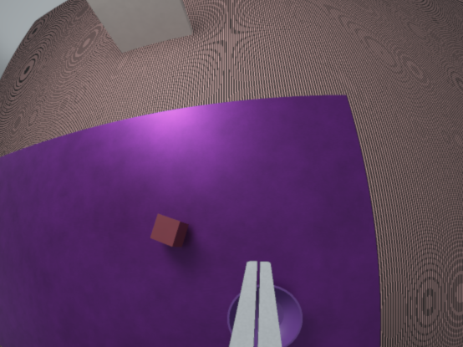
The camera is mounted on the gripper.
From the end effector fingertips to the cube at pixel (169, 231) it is 0.304 meters.
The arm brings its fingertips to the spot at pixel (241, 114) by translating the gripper 0.039 meters to the left, 0.000 meters up and 0.395 meters forward.
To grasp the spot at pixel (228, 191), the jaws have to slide left.
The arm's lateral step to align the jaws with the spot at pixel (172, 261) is 0.147 meters to the left.
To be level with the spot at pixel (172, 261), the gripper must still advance 0.226 meters.
